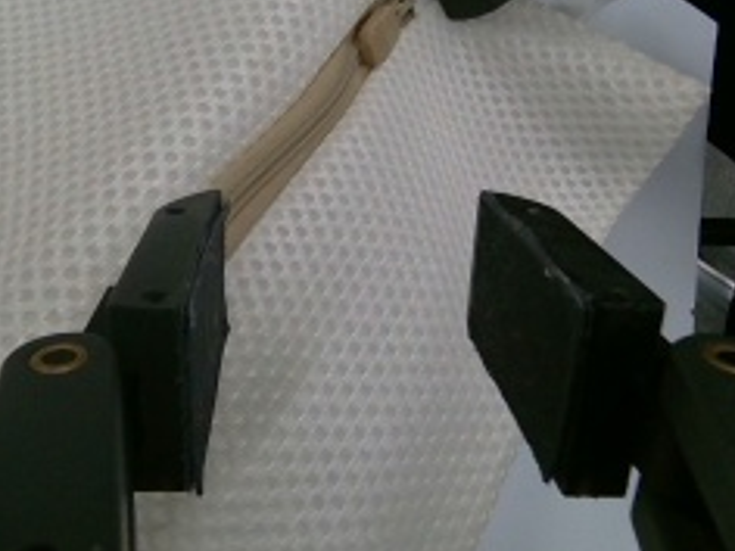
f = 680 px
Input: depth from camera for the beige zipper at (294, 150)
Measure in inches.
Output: Roughly 6.1 inches.
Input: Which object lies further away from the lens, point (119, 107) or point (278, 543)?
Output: The farther one is point (119, 107).
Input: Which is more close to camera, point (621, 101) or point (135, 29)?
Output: The nearer one is point (135, 29).
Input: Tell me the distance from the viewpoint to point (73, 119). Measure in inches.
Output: About 6.3 inches.
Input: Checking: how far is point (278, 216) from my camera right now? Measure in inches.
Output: Roughly 5.8 inches.
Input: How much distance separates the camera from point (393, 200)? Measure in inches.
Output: Maybe 6.5 inches.
